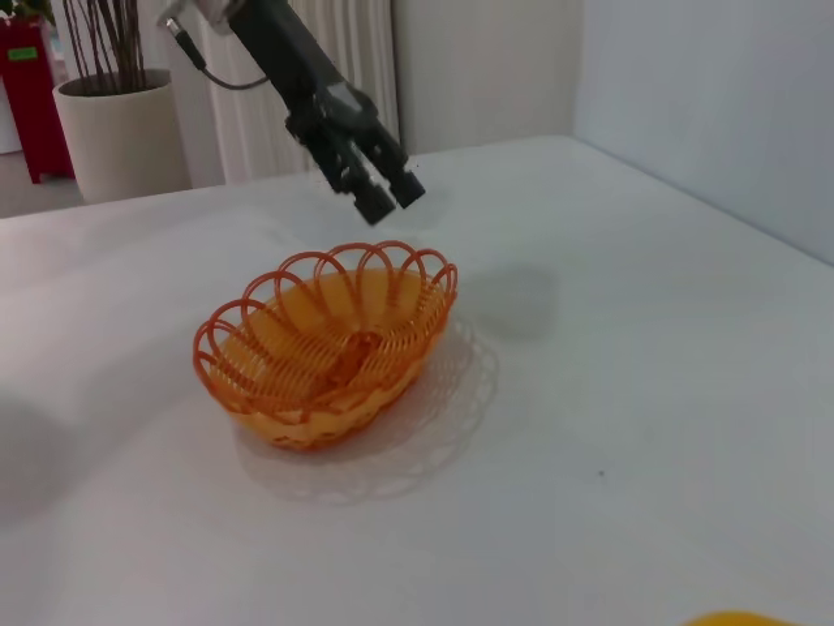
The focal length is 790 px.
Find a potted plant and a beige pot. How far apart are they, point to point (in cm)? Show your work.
Potted plant: pixel (117, 111), depth ≈ 191.4 cm
Beige pot: pixel (123, 137), depth ≈ 194.9 cm
Difference across the image ≈ 5.5 cm
Depth difference = 194.9 - 191.4 = 3.5 cm
Straight-line distance = √(difference across the image² + depth difference²) = √(5.5² + 3.5²) = 6.5 cm
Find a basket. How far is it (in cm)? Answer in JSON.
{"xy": [305, 357], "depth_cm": 44.0}
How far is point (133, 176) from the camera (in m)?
1.999
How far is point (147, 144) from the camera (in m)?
1.978
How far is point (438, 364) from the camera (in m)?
0.451
